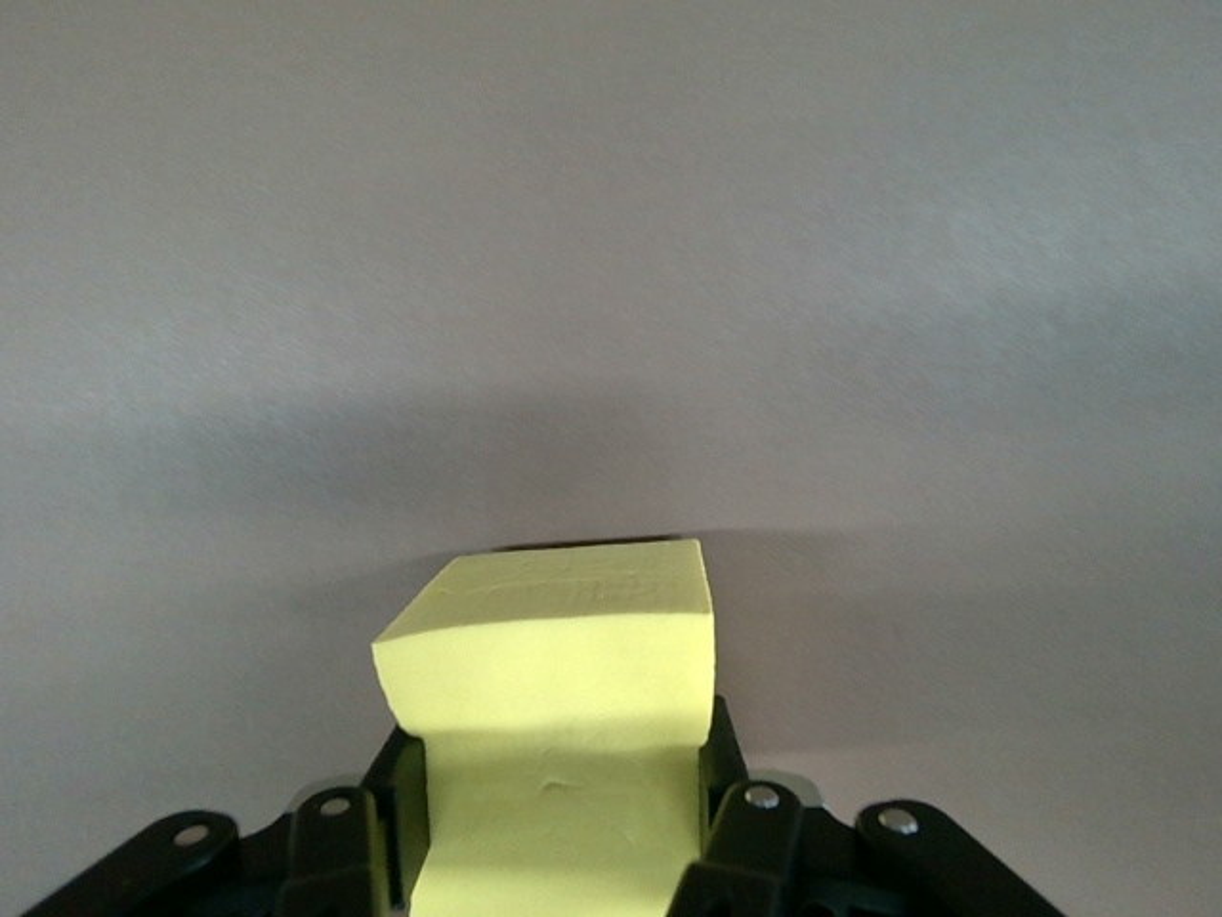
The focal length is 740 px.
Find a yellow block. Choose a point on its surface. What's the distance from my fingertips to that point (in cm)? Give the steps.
Where the fingertips would meet: pixel (566, 730), depth ≈ 16.4 cm
Yellow block: pixel (548, 673), depth ≈ 13.2 cm
Ahead = object depth - fingertip depth = 13.2 - 16.4 = -3.2 cm
Right of the fingertips ≈ -0.1 cm
Down from the fingertips ≈ -2.2 cm
Distance = √(ahead² + right² + down²) = √((-3.2)² + (-0.1)² + (-2.2)²) = 3.9 cm
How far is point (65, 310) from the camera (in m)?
0.204
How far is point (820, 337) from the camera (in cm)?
18.9
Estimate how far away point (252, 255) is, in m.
0.198
